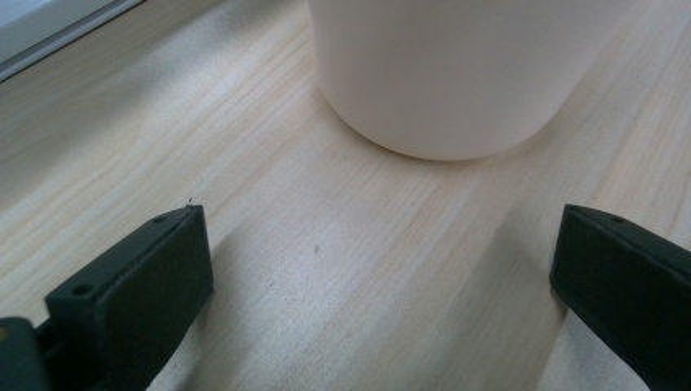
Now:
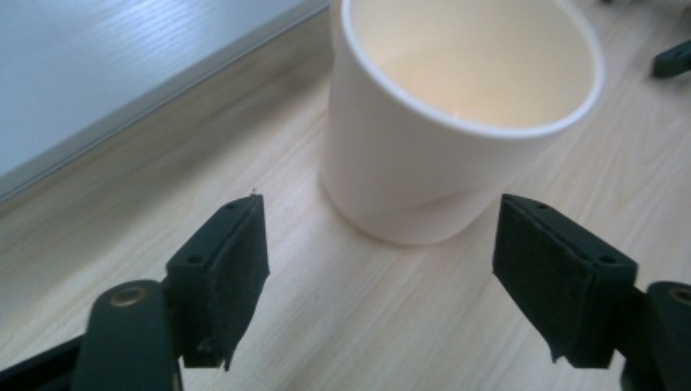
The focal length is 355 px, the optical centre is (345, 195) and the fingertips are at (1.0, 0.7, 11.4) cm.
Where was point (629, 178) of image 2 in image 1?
out of view
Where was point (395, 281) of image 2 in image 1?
[438, 216]
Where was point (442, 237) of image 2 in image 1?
[509, 144]
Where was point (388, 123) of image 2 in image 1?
out of view
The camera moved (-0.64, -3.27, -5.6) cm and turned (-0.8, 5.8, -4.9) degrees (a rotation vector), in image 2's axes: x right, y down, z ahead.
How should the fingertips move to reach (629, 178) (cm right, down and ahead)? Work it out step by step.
Match in image 1: out of view, so can't triangulate
Depth: about 20.9 cm
Right of the camera: about 16.9 cm
Down from the camera: about -1.0 cm
From the fingertips = (right, down, depth) - fingertips = (16.9, -1.0, 20.9) - (1.0, 0.7, 11.4) = (15.9, -1.7, 9.5) cm
Between the fingers? no
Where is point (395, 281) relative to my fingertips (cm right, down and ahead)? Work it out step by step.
Match in image 1: (438, 216)
Lens distortion: small
Corrected for the turn = (438, 216) rotated by (0.8, -5.8, 4.9) degrees = (399, 217)
Shift in y = 217 - 281 = -64 px
Pixels from centre = 217 - 195 = 22 px
Depth = (focal length * move down - pixels from centre * move ahead) / shift = (355 * (-3.27) - 22 * (-5.6)) / (-64) = (-1160.85 - (-123.2)) / (-64) = -1037.65 / (-64) = 16.2 cm
Right of the camera = (x - centre x) * depth / focal length = (395 - 345) * 16.2 / 355 = 2.3 cm
Down from the camera = (y - centre y) * depth / focal length = (281 - 195) * 16.2 / 355 = 3.9 cm
From the fingertips = (right, down, depth) - fingertips = (2.3, 3.9, 16.2) - (1.0, 0.7, 11.4) = (1.3, 3.2, 4.8) cm
Between the fingers? no
